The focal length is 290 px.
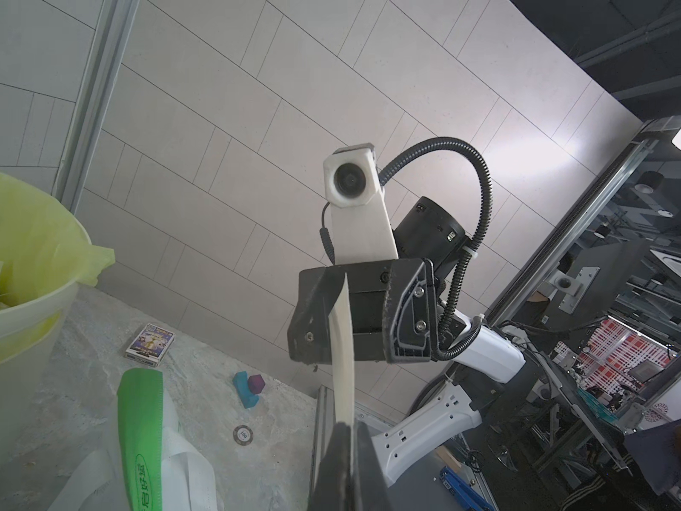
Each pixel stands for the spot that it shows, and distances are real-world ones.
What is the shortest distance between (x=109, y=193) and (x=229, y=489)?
620mm

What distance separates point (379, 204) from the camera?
0.714 feet

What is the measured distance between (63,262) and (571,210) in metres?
0.919

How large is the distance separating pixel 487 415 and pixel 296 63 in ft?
2.306

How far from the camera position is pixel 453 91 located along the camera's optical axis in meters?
0.603

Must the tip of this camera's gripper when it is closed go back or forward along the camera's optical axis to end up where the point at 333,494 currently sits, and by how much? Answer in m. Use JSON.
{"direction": "back", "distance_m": 0.032}

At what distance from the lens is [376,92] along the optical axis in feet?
1.982

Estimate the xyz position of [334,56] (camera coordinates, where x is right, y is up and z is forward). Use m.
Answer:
(-0.010, 0.371, 0.588)

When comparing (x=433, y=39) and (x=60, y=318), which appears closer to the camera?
(x=60, y=318)

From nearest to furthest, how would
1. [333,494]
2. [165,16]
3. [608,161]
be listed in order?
[333,494] < [165,16] < [608,161]

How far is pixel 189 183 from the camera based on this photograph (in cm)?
65.2

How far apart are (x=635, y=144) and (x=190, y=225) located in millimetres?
983

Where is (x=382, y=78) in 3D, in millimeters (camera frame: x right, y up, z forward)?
(88, 339, 598)

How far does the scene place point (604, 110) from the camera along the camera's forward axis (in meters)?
0.608

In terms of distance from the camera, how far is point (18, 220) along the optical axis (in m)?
0.328

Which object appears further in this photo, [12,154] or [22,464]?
[12,154]

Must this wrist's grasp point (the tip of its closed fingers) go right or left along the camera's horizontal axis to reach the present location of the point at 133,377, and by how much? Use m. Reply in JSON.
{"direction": "left", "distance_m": 0.179}

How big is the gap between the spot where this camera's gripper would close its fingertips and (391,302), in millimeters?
79

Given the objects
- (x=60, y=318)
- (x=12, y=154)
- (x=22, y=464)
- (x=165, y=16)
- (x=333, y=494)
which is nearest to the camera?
(x=333, y=494)

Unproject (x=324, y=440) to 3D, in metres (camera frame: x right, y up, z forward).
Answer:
(-0.035, -0.389, 0.625)

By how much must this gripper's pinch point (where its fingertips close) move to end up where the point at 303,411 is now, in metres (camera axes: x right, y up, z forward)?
(-0.092, -0.299, 0.586)

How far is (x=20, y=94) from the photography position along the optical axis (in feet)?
1.597

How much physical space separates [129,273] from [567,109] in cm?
105.7

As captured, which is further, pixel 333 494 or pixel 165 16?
pixel 165 16

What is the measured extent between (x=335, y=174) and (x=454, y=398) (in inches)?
17.24

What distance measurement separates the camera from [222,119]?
0.619 m

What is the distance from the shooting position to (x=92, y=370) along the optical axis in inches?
19.81
